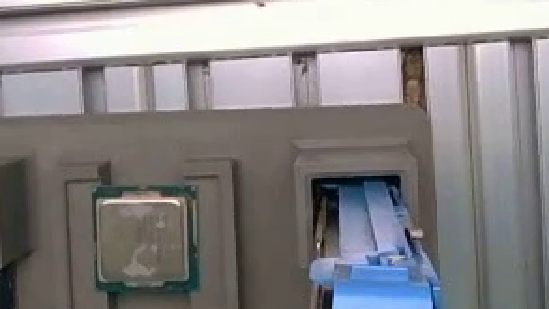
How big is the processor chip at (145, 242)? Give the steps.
True size ~ 3.5 cm
Endpoints: (145, 188), (145, 287)
Size in the image = 287 - 188 = 99 px
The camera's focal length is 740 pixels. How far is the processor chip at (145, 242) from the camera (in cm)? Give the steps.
Distance = focal length * true size / size in the image = 740 * 3.5 / 99 = 26.2 cm
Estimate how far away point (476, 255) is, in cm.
27.8
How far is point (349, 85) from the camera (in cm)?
27.6
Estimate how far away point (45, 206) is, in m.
0.27
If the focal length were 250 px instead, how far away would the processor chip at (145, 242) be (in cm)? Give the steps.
Distance = focal length * true size / size in the image = 250 * 3.5 / 99 = 8.8 cm
